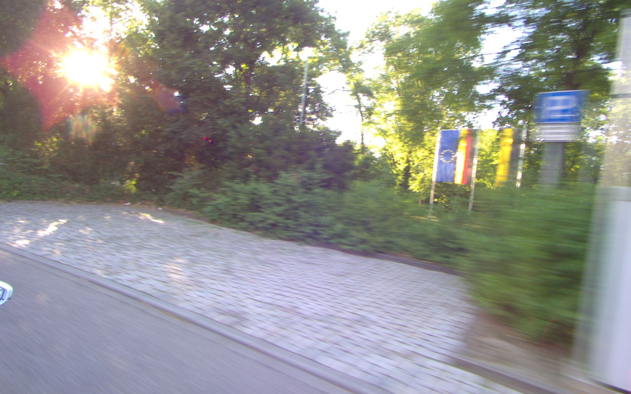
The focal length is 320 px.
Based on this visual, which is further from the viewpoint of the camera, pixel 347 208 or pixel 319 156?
pixel 319 156

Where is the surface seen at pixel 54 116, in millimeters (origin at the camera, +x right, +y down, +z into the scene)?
(-10192, -3328, 12583)

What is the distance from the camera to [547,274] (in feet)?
12.0

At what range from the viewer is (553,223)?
371 centimetres

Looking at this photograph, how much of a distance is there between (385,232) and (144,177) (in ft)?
41.1

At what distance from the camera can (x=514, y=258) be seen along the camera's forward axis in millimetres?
4327

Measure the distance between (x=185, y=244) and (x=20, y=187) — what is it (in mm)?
8612

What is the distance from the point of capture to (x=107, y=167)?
45.8 feet

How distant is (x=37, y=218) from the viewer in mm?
9014

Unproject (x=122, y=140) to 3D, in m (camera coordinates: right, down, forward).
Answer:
(-10.03, -3.24, 16.76)

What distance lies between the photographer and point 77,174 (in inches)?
534

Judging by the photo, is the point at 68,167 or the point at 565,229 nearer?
the point at 565,229

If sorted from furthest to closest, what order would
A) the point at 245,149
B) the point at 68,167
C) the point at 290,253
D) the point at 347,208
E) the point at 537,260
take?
the point at 68,167 > the point at 245,149 > the point at 347,208 > the point at 290,253 > the point at 537,260

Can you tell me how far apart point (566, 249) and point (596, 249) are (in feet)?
0.95

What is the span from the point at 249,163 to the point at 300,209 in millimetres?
3316

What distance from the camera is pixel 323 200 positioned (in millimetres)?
9479

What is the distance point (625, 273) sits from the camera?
2750mm

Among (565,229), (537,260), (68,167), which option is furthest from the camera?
(68,167)

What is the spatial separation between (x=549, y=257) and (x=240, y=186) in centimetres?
862

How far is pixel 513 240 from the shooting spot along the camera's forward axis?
4.11m

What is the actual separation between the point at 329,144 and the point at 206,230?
4.83m

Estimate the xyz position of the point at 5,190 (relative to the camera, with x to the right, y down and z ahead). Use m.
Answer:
(-10.68, -0.49, 11.12)

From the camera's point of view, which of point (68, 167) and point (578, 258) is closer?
point (578, 258)
